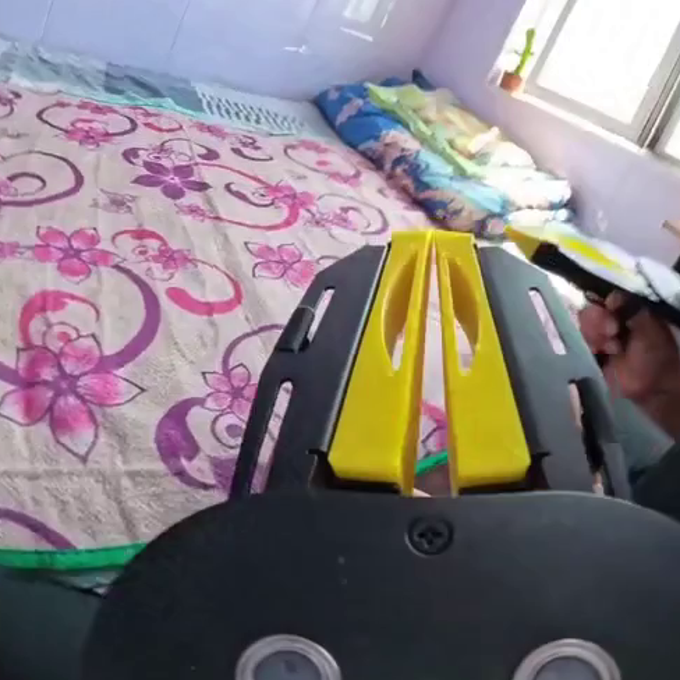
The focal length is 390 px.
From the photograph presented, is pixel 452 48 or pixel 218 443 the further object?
pixel 452 48

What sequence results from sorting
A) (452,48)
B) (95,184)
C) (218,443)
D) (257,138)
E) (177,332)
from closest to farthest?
(218,443) < (177,332) < (95,184) < (257,138) < (452,48)

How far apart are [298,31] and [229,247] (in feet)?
4.74

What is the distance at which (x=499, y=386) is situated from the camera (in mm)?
75

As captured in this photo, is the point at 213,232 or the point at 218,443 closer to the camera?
the point at 218,443

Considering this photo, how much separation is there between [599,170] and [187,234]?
1.43 metres

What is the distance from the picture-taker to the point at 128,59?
3.972 ft

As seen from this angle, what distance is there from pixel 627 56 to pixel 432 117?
0.90 metres

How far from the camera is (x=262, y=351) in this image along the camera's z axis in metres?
0.46

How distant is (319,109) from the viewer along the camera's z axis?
1600mm

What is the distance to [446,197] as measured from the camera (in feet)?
3.32

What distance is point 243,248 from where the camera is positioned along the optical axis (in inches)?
24.36

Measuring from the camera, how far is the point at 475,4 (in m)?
1.40

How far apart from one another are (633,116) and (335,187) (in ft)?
4.08

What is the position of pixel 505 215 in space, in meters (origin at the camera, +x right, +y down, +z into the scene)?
(0.479, -0.355, 1.030)

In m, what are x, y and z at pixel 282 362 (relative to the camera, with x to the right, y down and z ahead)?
(-0.013, 0.005, 0.089)

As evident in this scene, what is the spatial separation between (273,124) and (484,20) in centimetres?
122.9

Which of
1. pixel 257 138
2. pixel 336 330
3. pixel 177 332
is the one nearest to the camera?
pixel 336 330

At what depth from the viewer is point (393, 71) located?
1.74 m

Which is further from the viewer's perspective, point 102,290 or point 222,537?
point 102,290

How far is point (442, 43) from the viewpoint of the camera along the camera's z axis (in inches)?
63.23

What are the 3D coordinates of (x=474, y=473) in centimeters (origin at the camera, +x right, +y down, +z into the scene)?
(2.2, 2.4, 6.6)

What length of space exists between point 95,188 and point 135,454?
0.49m
